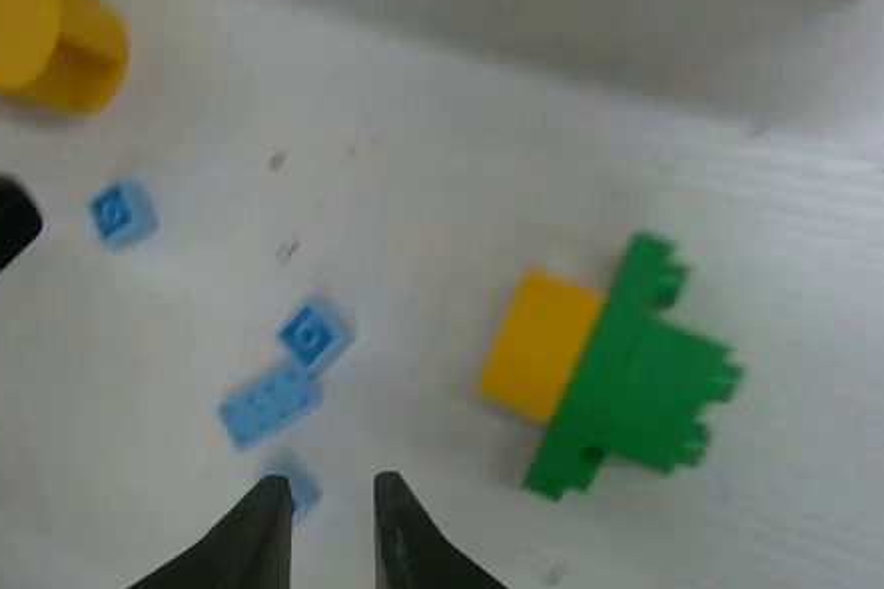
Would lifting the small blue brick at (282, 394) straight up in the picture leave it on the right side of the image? no
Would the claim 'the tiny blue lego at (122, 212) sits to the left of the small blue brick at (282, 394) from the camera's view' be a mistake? no
